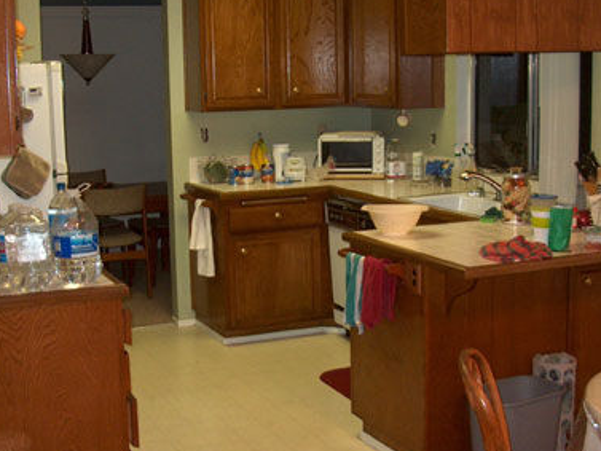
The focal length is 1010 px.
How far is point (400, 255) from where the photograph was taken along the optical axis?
391 cm

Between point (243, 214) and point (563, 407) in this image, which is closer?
point (563, 407)

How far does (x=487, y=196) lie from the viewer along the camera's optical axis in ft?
18.0

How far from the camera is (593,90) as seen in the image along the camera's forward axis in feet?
15.0

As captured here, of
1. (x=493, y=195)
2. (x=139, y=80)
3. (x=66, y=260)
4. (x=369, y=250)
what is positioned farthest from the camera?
(x=139, y=80)

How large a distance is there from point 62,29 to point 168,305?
3865 millimetres

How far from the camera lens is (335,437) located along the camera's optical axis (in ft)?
14.6

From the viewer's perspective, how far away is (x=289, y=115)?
22.1 ft

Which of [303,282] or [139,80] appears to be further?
[139,80]

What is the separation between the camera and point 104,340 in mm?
3395

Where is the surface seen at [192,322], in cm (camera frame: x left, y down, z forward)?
(70, 63, 654)

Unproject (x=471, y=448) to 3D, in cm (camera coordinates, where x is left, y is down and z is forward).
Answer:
(-67, 88, 398)

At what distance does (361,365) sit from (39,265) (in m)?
1.53

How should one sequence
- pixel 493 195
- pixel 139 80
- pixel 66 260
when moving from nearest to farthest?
pixel 66 260, pixel 493 195, pixel 139 80

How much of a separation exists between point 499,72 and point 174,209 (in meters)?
2.20

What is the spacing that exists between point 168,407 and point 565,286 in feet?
6.70

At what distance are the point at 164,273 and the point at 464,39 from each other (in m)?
4.94

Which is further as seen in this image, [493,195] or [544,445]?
[493,195]

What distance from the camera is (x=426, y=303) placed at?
3806 mm

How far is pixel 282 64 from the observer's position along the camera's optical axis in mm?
6235

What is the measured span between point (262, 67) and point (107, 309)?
10.2 ft

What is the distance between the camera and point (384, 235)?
4147 millimetres

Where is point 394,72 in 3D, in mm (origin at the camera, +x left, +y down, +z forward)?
(-568, -924, 6072)
